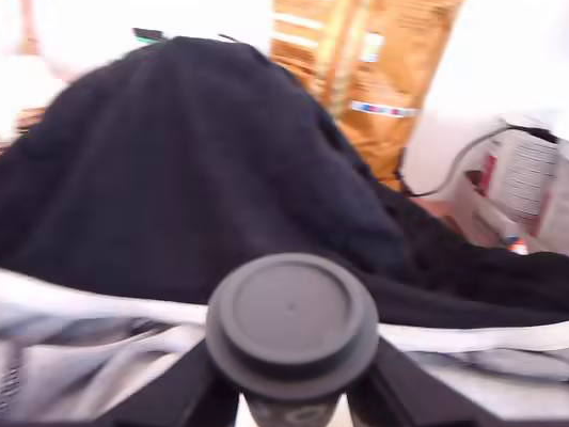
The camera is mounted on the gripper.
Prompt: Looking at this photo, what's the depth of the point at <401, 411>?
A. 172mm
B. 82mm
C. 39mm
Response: B

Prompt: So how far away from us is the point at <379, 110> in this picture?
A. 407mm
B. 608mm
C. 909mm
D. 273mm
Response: A

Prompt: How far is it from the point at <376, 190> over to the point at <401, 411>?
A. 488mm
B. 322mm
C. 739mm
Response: B

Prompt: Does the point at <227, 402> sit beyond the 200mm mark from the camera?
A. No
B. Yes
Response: A

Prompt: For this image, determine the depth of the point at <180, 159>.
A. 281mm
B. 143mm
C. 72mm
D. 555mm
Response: A

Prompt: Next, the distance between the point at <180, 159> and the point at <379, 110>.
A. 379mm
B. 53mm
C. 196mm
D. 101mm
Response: C

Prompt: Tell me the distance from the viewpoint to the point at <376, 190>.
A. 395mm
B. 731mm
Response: A

